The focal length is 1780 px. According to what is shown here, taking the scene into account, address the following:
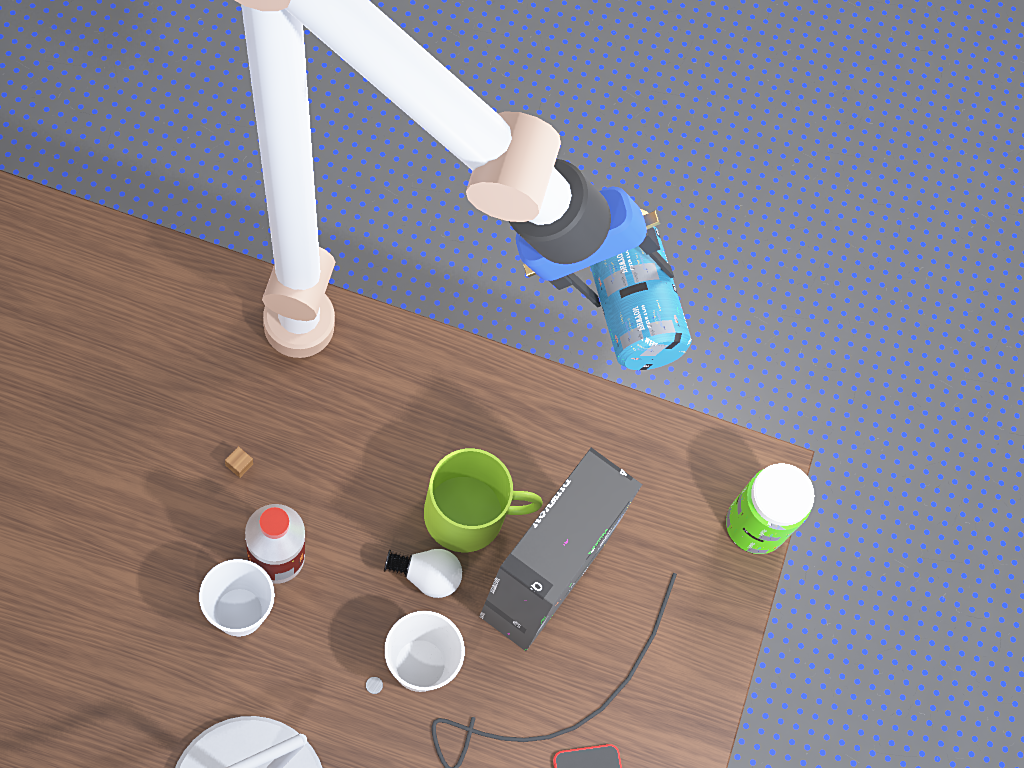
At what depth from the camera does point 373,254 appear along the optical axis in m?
2.81

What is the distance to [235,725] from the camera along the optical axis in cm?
185.1

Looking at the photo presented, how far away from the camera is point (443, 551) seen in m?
1.91

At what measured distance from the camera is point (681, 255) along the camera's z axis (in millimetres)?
2864

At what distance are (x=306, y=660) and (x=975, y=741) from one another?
119.6cm

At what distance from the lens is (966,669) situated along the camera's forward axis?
2678 millimetres

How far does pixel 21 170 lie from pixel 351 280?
546 millimetres

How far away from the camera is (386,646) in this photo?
1.84 meters

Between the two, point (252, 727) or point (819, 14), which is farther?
point (819, 14)

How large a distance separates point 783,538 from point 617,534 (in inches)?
7.28

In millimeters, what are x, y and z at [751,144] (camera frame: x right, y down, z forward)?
(398, -398, 2948)

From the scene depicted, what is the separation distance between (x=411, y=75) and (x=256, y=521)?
0.63 m

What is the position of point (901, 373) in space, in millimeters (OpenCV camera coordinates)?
(622, -17, 2835)

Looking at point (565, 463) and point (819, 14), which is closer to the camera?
point (565, 463)

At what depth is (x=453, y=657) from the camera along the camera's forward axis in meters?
1.88

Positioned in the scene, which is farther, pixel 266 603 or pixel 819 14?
pixel 819 14

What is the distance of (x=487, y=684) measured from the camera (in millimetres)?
1913
